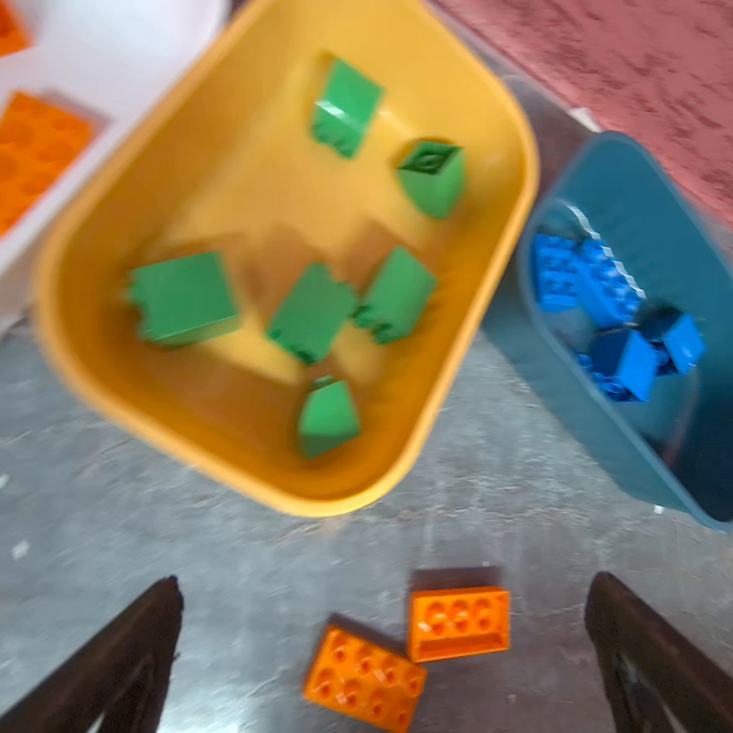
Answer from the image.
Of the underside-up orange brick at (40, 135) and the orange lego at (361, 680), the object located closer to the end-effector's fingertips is the orange lego.
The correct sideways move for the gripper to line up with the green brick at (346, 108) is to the left.
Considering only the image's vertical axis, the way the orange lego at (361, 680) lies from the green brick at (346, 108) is down.
